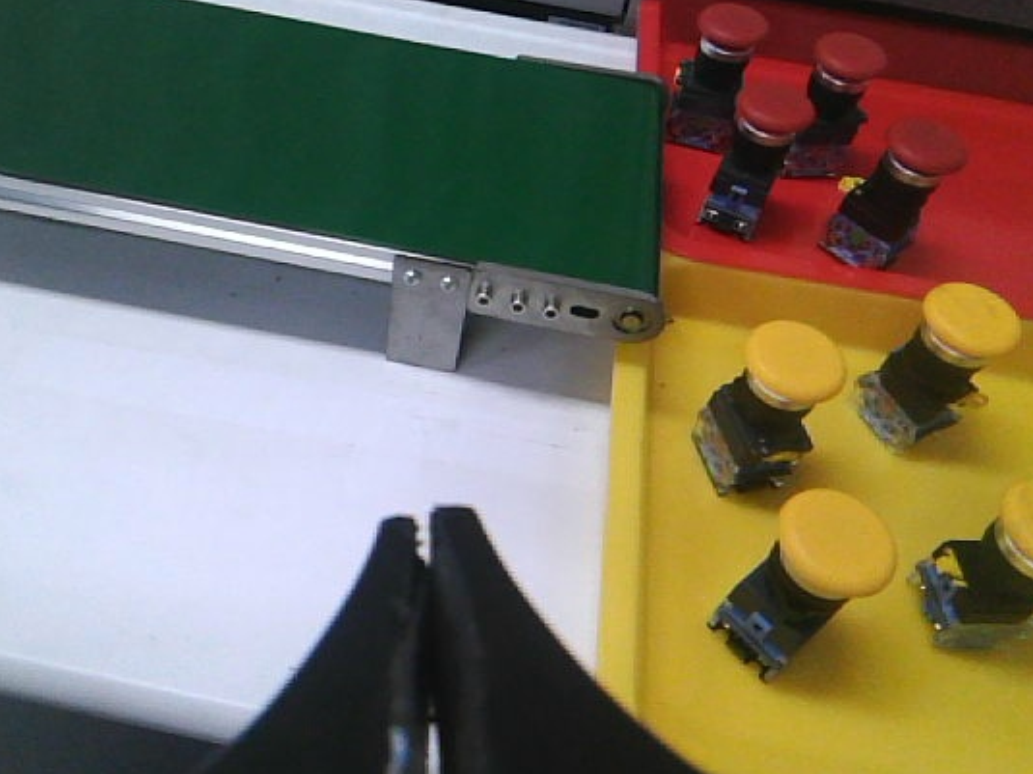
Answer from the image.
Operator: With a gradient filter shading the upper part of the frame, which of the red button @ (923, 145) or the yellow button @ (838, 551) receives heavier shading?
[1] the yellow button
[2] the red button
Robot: 2
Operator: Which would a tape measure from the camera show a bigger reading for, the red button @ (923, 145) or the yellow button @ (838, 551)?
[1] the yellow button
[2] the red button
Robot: 2
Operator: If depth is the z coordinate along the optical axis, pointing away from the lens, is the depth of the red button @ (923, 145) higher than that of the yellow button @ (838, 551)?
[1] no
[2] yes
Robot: 2
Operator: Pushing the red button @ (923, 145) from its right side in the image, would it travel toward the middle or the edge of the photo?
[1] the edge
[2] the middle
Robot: 2
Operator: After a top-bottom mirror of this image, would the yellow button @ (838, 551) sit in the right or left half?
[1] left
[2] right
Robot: 2
